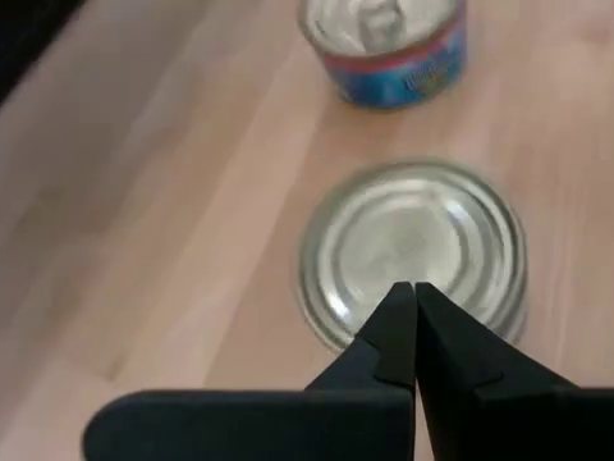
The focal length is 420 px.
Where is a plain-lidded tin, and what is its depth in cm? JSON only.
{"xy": [386, 42], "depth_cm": 19.1}
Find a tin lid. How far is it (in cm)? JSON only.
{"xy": [356, 27], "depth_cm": 20.0}
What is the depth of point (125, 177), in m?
0.26
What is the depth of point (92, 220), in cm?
24.8
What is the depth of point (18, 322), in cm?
22.8
